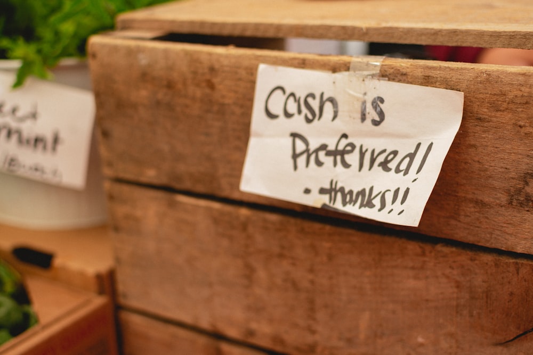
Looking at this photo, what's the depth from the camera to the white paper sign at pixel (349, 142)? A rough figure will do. 18 in.
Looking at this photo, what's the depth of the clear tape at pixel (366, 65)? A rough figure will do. 18 in.
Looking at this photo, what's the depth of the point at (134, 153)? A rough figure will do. 22 in.
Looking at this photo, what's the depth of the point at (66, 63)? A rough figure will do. 25 in.
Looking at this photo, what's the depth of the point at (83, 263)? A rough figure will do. 25 in.
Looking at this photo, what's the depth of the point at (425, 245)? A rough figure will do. 19 in.
